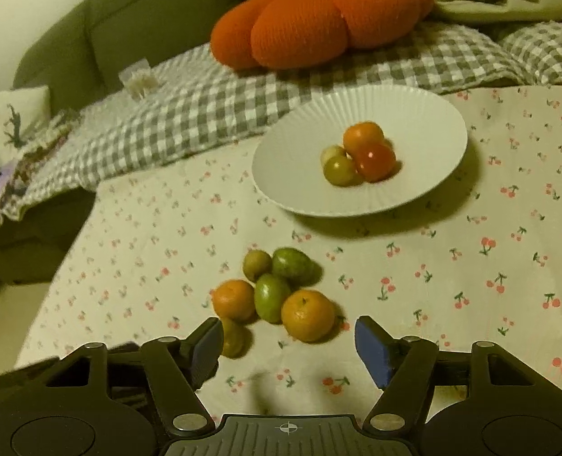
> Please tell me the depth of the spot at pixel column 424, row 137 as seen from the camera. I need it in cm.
30.0 cm
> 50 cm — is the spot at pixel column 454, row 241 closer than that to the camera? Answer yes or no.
yes
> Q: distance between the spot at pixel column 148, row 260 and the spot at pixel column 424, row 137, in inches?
12.7 in
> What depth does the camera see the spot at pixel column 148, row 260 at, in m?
0.360 m
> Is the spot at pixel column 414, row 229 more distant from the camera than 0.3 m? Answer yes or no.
no
